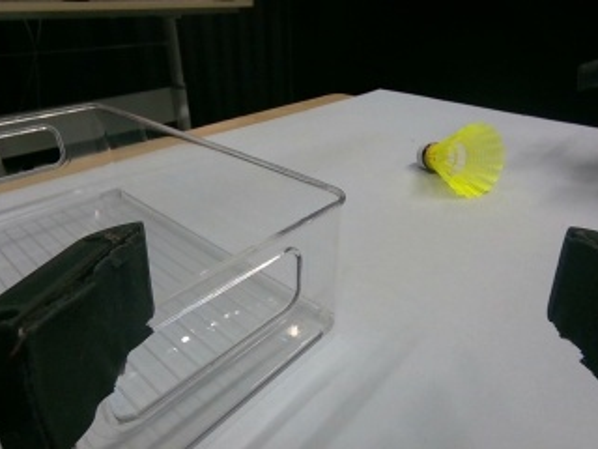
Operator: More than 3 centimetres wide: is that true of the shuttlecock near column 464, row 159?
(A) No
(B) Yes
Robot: B
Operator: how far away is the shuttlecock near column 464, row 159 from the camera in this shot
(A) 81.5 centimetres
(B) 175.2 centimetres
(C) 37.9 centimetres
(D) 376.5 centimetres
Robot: C
